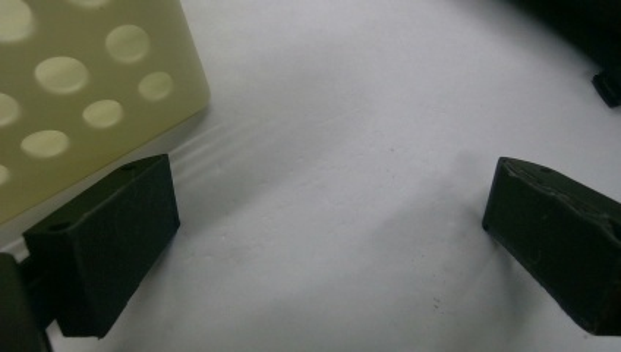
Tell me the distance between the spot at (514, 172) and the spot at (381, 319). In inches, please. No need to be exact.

Straight line: 2 inches.

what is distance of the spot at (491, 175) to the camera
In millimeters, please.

Looks like 104 millimeters.

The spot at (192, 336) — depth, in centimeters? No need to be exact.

Around 8 centimeters.

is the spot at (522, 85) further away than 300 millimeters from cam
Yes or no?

No

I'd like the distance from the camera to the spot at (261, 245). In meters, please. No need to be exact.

0.09 meters.

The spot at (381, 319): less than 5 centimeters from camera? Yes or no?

No

